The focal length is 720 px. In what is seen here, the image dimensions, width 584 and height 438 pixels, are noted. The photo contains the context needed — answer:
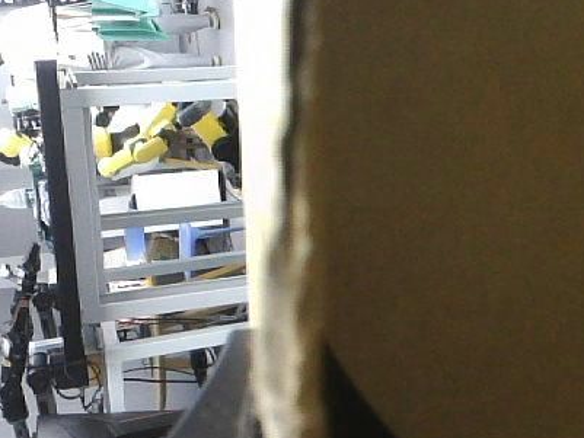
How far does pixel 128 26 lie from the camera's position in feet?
14.01

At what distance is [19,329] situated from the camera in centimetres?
229.9

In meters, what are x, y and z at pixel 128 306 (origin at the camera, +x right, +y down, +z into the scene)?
(-0.497, 0.266, 2.192)

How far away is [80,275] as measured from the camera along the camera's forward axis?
2.10m

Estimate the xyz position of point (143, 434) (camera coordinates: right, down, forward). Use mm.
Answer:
(-352, 510, 1724)

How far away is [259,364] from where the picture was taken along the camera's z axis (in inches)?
4.02

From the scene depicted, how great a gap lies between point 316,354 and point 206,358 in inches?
113.90

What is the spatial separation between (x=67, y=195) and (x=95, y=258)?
0.698ft

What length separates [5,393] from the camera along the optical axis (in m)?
2.24

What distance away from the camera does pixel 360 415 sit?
0.292 feet

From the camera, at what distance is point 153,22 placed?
13.964 feet

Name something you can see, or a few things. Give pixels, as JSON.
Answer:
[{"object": "board", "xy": [511, 169]}]

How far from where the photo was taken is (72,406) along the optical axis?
2429 millimetres

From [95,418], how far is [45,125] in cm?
78.3
